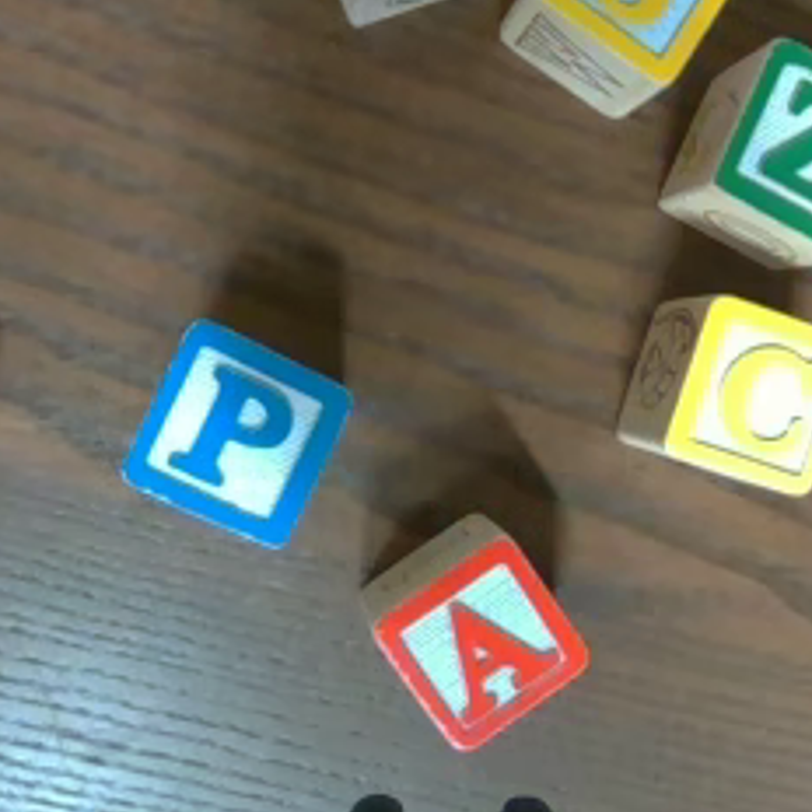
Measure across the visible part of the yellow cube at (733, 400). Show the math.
Physical size ≈ 3.1 cm
Edges: (710, 471), (765, 308)
Size in pixels = √((765 − 710)² + (471 − 308)²) = 172 px
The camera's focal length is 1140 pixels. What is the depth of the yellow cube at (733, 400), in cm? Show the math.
Distance = focal length × physical size / size in pixels = 1140 × 3.1 / 172 = 20.5 cm
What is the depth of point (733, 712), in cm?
24.1
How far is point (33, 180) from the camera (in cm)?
21.2
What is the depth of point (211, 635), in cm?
22.4
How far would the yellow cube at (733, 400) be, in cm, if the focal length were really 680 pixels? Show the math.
Distance = focal length × physical size / size in pixels = 680 × 3.1 / 172 = 12.3 cm
